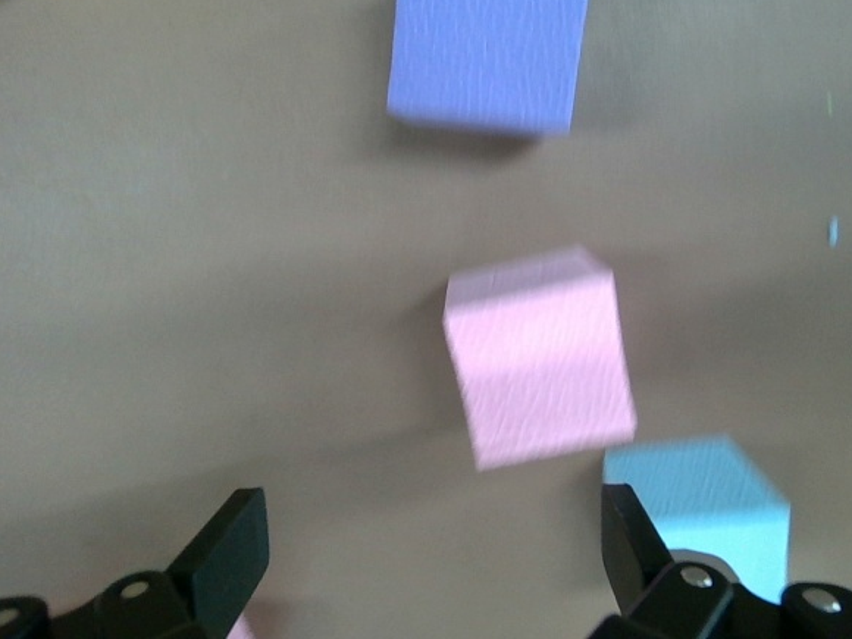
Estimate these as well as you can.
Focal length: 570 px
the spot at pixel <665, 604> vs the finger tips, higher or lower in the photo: lower
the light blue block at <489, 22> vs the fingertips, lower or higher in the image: higher
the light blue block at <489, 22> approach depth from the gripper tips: 27 mm
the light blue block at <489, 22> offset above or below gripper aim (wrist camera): up by 139 mm
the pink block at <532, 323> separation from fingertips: 64 mm
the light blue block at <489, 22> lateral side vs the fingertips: right
